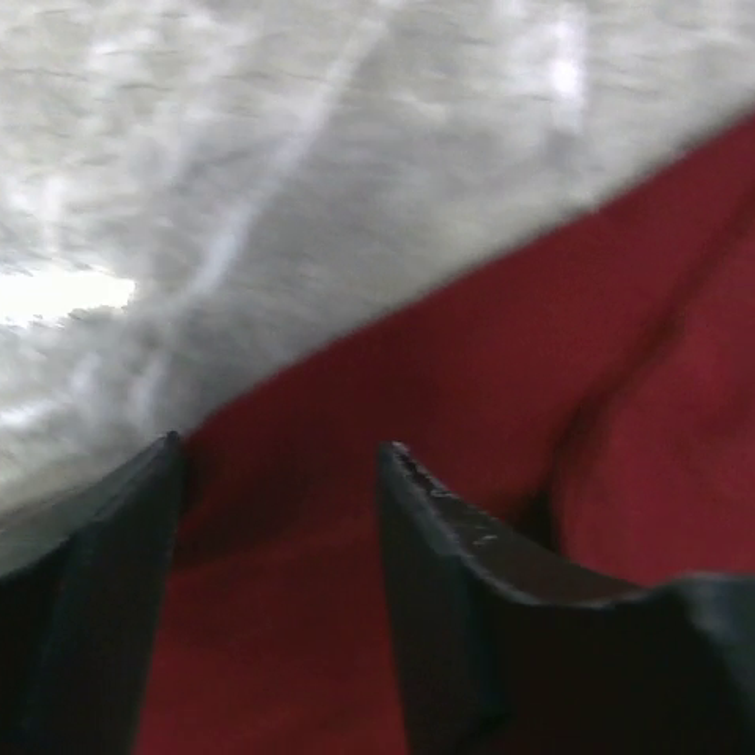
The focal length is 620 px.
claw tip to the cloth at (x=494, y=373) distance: 66 millimeters.
